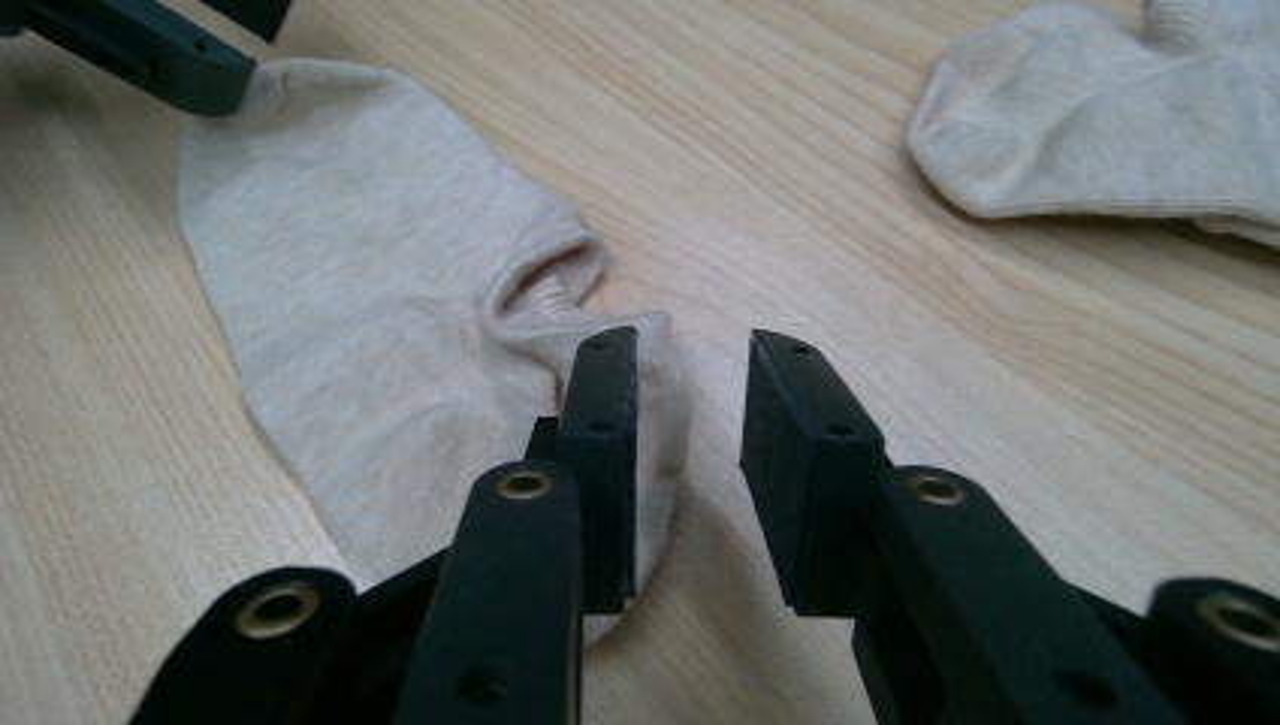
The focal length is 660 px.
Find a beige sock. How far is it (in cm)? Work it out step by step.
Pixel: (396, 264)
Edges: (269, 440), (589, 235)
Apparent span = √((589 − 269)² + (440 − 235)²) = 380 px
True span ≈ 8.2 cm
Depth = focal length × true span ÷ apparent span = 660 × 8.2 ÷ 380 = 14.2 cm
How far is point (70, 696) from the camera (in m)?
0.115
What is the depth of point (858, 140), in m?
0.170
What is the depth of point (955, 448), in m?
0.125
